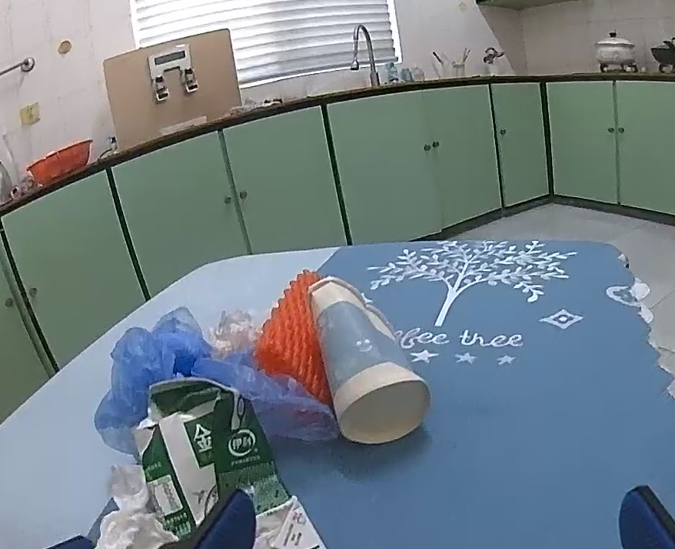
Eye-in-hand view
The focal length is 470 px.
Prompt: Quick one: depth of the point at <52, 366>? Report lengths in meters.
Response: 1.48

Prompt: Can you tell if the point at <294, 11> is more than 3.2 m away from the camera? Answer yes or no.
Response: no

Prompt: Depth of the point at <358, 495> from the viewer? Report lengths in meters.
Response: 0.21

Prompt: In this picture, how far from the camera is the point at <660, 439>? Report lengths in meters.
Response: 0.19

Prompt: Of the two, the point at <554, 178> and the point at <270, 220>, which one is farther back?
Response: point at <554, 178>

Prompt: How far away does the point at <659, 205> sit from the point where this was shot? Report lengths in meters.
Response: 1.93

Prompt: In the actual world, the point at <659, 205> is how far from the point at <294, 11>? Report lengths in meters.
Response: 2.09

